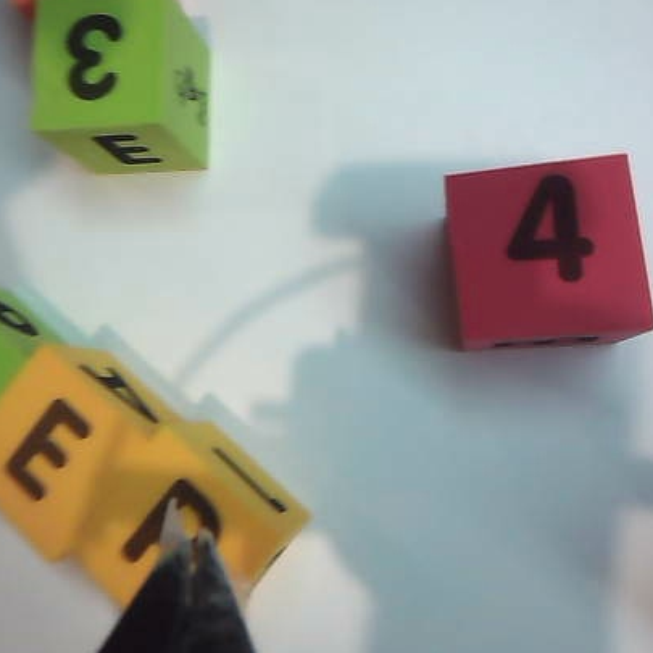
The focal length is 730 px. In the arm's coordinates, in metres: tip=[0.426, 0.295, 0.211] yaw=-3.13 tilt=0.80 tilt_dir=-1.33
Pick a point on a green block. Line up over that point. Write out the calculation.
Green block: pixel (118, 57)
Where the gripper would land: (348, 479)
Error right in the image ≈ -0.071 m
Error up in the image ≈ 0.141 m
Image right, in the arm's axes = (cos(yaw), sin(yaw)) = (cos(-3.13), sin(-3.13)) = (-1.000, -0.012)
Image up, in the arm's axes = (-sin(yaw), cos(yaw)) = (0.012, -1.000)
Move = error right · image right + error up · image up = -0.071 · (-1.000, -0.012) + 0.141 · (0.012, -1.000) = (0.073, -0.140) m
Goal = tip + move = (0.426, 0.295) + (0.073, -0.140) = (0.499, 0.155) m
Length of the move = √(0.073² + (-0.140)²) = 0.158 m
Lined up to begin with (within 0.02 m)? 0.158 ≥ 0.02, so no
